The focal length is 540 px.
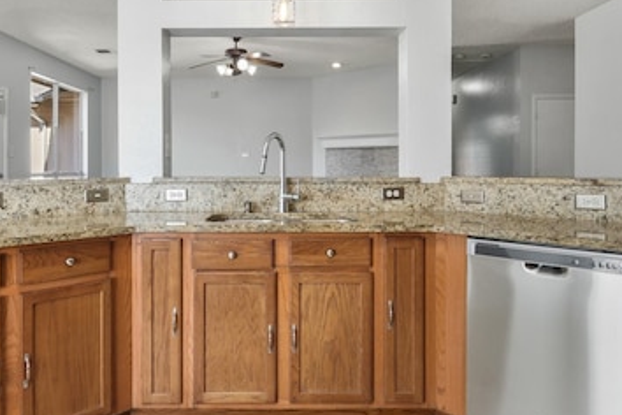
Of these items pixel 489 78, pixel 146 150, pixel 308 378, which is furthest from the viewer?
pixel 489 78

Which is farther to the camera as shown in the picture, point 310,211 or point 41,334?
point 310,211

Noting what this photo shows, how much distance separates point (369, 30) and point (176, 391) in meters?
2.03

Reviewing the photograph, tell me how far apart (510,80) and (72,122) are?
6579mm

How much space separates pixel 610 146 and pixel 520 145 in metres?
1.81

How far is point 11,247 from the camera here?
1.86 meters

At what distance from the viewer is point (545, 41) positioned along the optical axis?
21.5 ft

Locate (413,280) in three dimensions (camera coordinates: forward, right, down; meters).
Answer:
(2.32, 0.43, 0.30)

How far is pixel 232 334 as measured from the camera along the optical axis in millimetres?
2311

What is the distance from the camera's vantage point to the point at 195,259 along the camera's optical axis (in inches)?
89.5

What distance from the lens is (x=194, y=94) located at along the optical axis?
879 centimetres

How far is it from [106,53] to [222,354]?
5834 mm

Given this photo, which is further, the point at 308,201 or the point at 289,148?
the point at 289,148

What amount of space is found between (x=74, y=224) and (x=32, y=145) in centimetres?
570

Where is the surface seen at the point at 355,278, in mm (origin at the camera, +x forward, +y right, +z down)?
(2306, 184, 294)

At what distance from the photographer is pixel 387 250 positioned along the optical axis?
7.54ft

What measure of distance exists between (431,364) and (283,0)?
68.3 inches

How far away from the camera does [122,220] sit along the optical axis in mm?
2379

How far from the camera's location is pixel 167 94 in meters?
2.85

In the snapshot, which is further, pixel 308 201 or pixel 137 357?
pixel 308 201

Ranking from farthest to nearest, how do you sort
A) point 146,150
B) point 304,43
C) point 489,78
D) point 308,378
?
1. point 489,78
2. point 304,43
3. point 146,150
4. point 308,378

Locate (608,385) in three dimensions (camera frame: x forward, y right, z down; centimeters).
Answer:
(185, 96, 57)

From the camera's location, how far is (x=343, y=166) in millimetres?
8798
